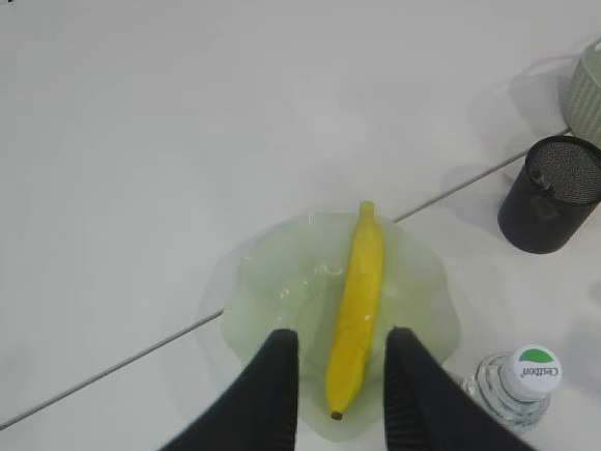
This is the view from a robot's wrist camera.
To grasp the banana, what opening width is needed? Tell me briefly.
The width across the banana works out to 39mm.

At what distance from the camera does the banana appear? Tell me briefly.
From the lens, the banana is about 497mm away.

What is the true 3D distance from the pale green plate at pixel (x=415, y=269) to the banana at pixel (x=352, y=307)? Answer in a sentence.
distance from the pale green plate to the banana is roughly 76mm

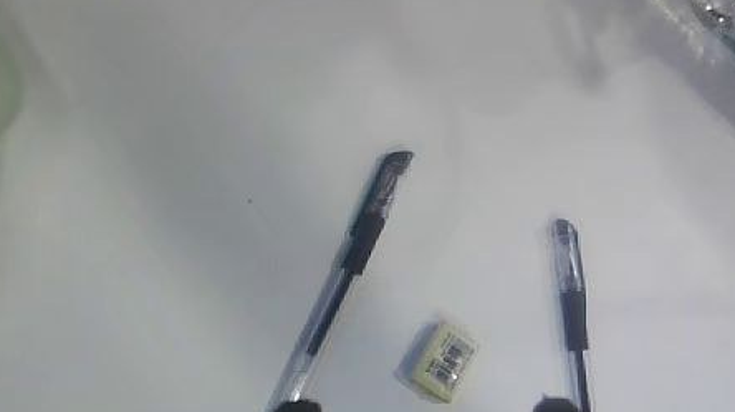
To grasp the eraser, what opening width is needed? Tell me briefly.
The width across the eraser works out to 23mm.

At what distance from the camera does the eraser appear? Tell me briefly.
From the lens, the eraser is about 371mm away.

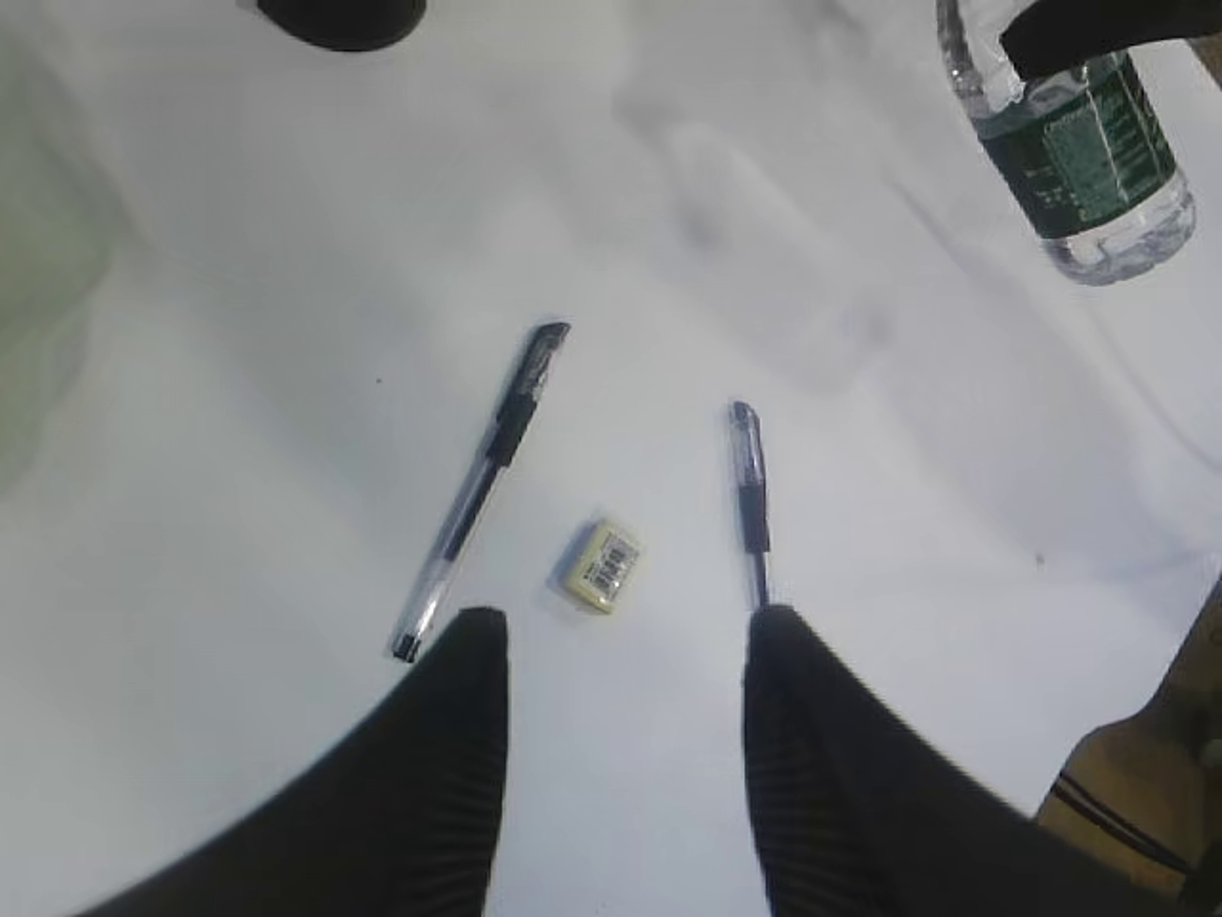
At what distance from the camera does the eraser appear? Tell me briefly.
From the lens, the eraser is about 371mm away.

